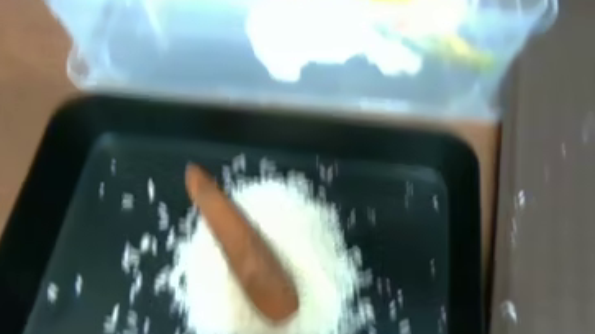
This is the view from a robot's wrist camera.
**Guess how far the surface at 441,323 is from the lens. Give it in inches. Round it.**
12 inches

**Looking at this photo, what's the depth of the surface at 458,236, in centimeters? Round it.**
34 centimeters

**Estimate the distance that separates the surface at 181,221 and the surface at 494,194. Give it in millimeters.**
212 millimeters

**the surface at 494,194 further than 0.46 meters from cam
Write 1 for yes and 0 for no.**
0

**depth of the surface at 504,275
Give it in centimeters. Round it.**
33 centimeters

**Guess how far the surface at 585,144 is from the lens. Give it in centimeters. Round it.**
38 centimeters

